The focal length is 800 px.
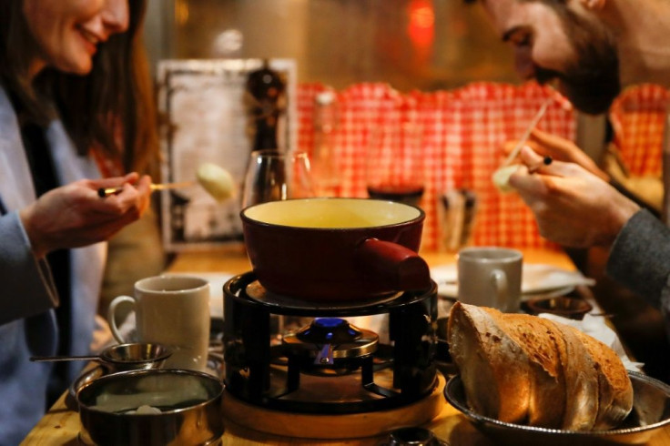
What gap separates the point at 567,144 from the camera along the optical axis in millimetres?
1735

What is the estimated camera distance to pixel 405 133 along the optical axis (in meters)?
2.29

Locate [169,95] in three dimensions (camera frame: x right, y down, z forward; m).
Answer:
(-0.46, -0.36, 2.23)

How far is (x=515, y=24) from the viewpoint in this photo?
6.39 feet

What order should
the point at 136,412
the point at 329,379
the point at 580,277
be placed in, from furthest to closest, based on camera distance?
the point at 580,277, the point at 329,379, the point at 136,412

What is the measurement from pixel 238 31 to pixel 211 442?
188cm

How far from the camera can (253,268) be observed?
1.01 metres

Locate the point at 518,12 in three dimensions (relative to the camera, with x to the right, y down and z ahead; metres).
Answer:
(0.45, -0.51, 1.94)

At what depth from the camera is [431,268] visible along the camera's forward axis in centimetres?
185

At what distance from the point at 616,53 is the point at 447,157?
24.8 inches

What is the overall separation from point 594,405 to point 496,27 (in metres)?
1.37

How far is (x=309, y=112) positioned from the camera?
7.84 feet

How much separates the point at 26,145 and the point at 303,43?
0.95 meters

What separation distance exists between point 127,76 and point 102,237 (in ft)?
2.25

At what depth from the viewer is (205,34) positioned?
2.53m

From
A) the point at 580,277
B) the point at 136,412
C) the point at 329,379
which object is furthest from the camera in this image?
the point at 580,277

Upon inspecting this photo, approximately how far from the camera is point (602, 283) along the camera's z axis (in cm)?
232

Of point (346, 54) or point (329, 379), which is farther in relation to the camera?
point (346, 54)

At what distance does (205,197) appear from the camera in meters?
2.24

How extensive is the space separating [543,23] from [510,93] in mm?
461

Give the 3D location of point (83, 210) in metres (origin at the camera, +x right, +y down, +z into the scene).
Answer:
(-0.44, -0.02, 1.40)

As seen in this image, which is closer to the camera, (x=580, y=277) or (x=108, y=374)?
(x=108, y=374)
